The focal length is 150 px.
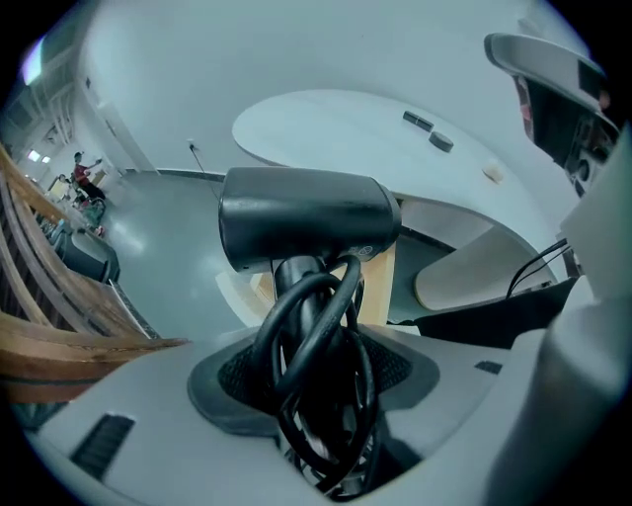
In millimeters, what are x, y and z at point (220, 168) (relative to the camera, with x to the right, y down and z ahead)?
(-820, -722, 1045)

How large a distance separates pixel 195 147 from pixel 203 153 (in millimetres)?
106

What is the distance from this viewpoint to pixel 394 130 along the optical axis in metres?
0.215

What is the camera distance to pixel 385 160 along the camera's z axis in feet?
0.557

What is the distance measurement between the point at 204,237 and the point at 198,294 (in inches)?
17.54

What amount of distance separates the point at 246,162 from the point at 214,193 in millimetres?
524

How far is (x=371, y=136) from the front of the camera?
0.642 ft

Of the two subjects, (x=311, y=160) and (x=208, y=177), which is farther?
(x=208, y=177)

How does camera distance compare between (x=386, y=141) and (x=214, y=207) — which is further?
(x=214, y=207)

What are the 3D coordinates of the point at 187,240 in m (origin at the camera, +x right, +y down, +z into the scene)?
(-1.080, -0.104, 1.012)

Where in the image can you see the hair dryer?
(307, 213)

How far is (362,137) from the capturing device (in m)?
0.192

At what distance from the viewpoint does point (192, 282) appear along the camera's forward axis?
0.888 metres

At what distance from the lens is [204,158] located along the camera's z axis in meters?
0.982

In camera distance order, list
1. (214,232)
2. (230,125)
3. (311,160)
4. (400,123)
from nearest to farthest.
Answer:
1. (311,160)
2. (400,123)
3. (230,125)
4. (214,232)

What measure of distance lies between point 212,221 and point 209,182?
1.789ft

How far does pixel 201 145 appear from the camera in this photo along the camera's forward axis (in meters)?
0.866

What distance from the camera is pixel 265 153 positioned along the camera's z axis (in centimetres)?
16.5
